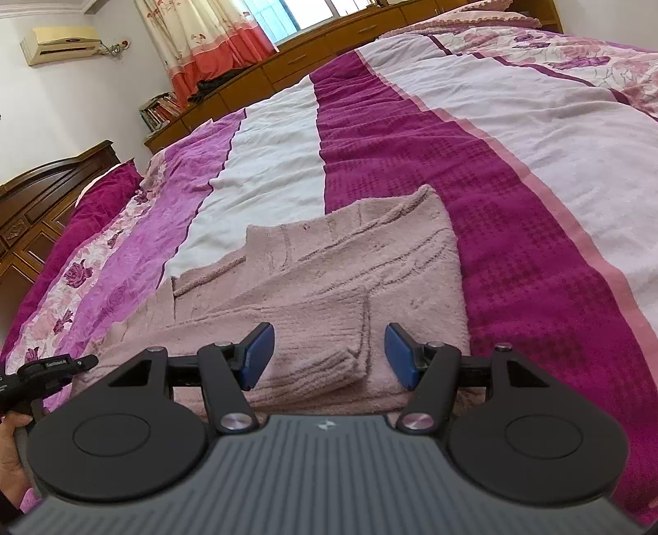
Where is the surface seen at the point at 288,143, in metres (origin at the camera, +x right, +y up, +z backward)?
(-0.083, 0.239, -0.613)

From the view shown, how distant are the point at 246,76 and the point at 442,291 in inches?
94.56

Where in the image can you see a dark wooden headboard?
(49, 185)

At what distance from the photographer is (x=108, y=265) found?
2.283 ft

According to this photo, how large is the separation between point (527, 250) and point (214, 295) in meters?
0.284

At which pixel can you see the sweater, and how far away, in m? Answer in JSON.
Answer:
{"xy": [350, 255], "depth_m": 0.234}

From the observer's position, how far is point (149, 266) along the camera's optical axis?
492 millimetres

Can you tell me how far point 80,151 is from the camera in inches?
57.49

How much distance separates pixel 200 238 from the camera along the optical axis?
17.65 inches

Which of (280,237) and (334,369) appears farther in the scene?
(280,237)

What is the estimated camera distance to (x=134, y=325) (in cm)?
35.3

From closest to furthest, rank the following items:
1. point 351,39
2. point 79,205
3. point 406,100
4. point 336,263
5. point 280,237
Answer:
point 336,263
point 280,237
point 406,100
point 79,205
point 351,39

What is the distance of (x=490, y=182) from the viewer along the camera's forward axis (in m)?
0.223

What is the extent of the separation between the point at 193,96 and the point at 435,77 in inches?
86.65

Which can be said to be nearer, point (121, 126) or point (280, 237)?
point (280, 237)

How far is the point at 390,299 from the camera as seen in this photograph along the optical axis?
183 millimetres

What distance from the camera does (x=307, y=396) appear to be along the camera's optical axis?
0.133 metres

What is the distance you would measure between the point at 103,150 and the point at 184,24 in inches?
50.19

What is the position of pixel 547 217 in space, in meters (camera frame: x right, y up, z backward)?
(0.149, 0.027, -0.169)
